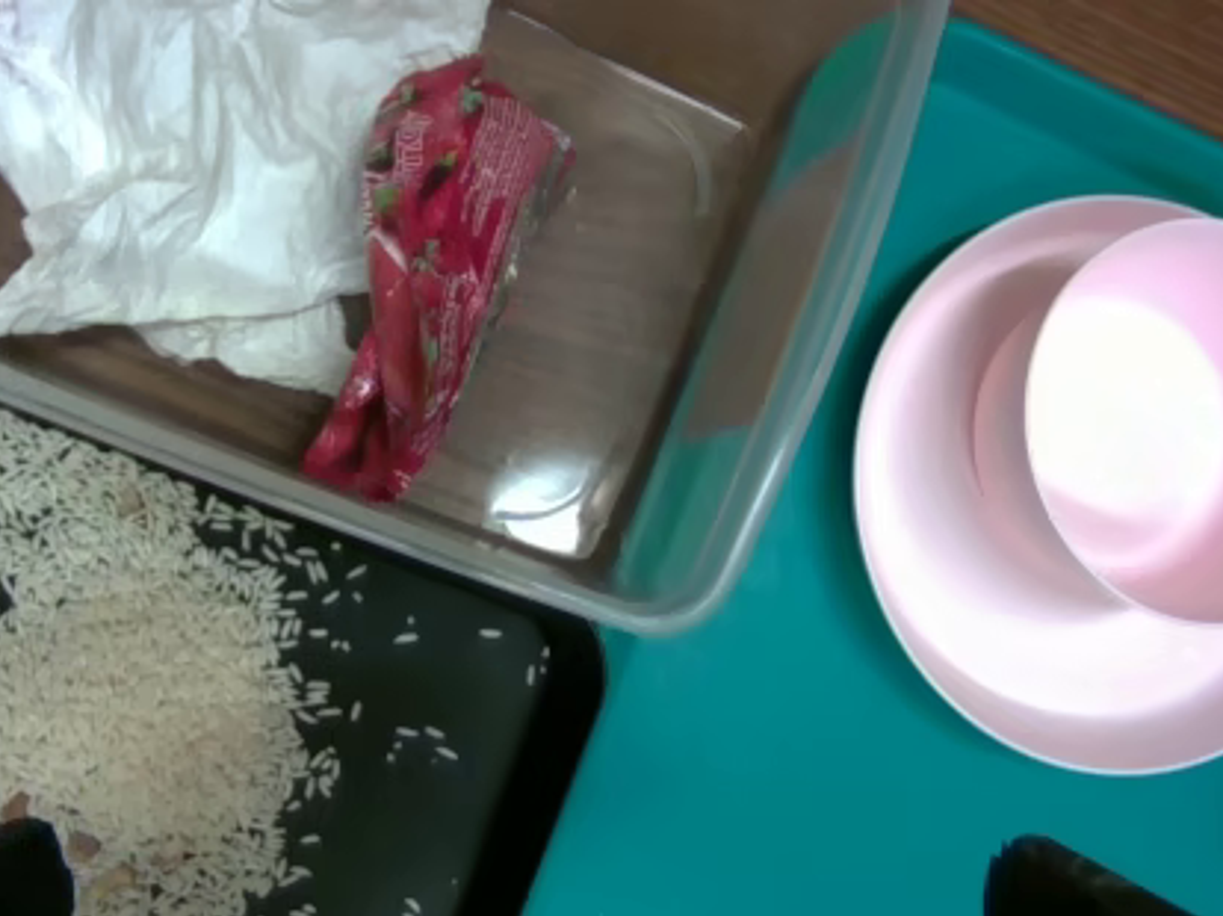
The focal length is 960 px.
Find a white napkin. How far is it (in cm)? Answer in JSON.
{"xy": [163, 116], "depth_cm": 25.9}
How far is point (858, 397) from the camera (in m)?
0.318
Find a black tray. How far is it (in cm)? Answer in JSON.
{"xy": [432, 825], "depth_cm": 29.9}
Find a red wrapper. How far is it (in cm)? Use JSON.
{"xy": [465, 161], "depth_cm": 26.1}
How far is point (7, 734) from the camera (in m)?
0.283
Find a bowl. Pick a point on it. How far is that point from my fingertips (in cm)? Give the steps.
Where the fingertips would meet: pixel (523, 874), depth ~ 9.5 cm
Bowl: pixel (1209, 415), depth ~ 32.9 cm
Ahead = object depth - fingertip depth = 32.9 - 9.5 = 23.4 cm
Right of the fingertips ~ 23.5 cm
Down from the fingertips ~ -7.5 cm
Total distance = sqrt(ahead**2 + right**2 + down**2) = sqrt(23.4**2 + 23.5**2 + (-7.5)**2) = 34.0 cm
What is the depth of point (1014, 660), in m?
0.318
